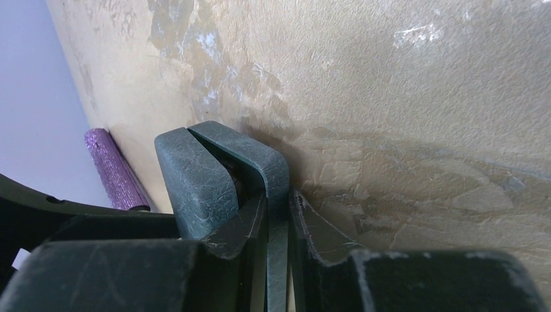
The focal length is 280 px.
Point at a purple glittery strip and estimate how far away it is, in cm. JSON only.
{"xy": [125, 194], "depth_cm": 37.9}
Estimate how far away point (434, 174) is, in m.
0.094
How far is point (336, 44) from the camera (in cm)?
10.6
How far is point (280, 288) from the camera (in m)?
0.155
